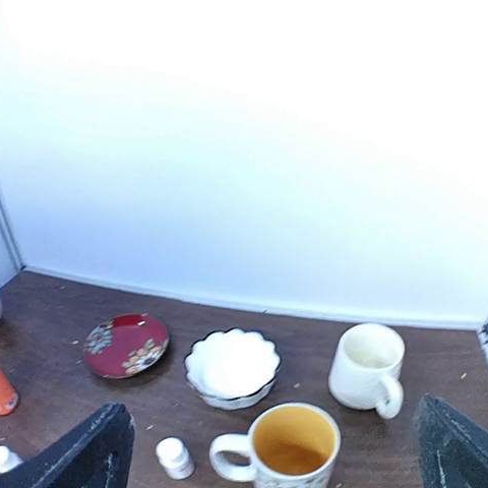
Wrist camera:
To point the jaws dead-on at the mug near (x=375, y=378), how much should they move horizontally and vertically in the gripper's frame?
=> right 0.138 meters, down 0.242 meters
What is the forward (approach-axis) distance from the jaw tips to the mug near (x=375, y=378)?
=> approx. 0.244 meters
